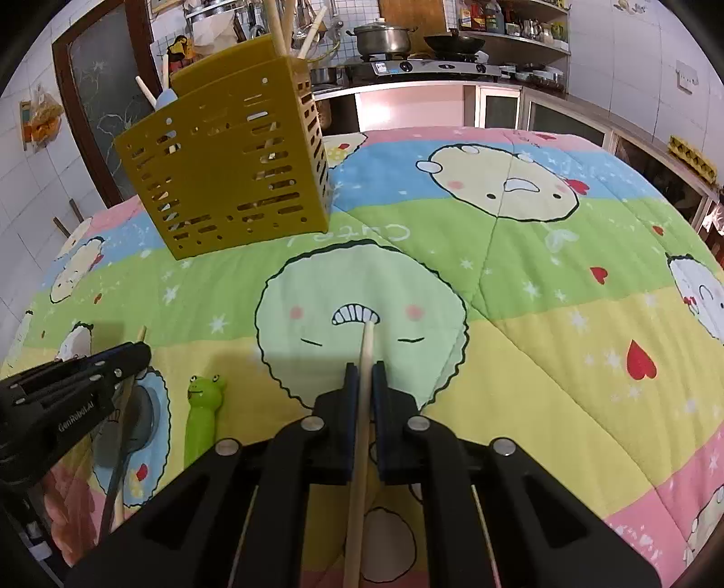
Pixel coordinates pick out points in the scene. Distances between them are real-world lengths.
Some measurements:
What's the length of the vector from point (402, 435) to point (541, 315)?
10.4 centimetres

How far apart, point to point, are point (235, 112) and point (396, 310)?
15.7 centimetres

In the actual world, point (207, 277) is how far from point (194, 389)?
10.0 centimetres

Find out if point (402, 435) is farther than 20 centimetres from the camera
nope

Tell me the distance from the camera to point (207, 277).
18.6 centimetres

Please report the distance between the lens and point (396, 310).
14.5 centimetres

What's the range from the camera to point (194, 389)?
11.3 centimetres

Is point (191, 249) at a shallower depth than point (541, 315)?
nope

